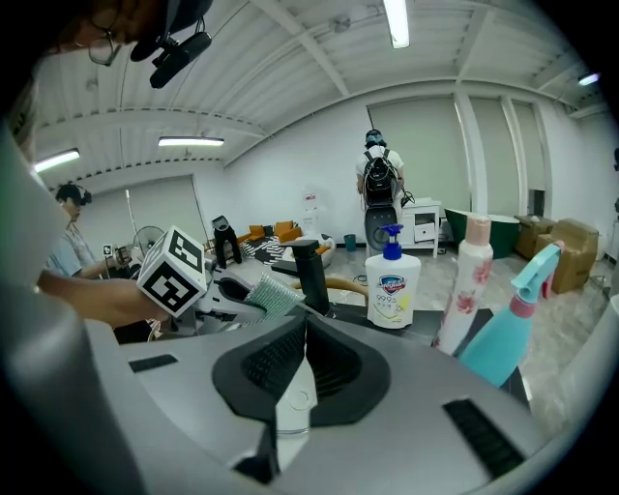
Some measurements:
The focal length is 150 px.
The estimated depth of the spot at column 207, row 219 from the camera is 11.8 ft.
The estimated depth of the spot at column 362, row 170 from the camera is 4.4 ft.
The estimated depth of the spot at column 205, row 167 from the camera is 11.0 ft.
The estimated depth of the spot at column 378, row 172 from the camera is 3.9 ft.
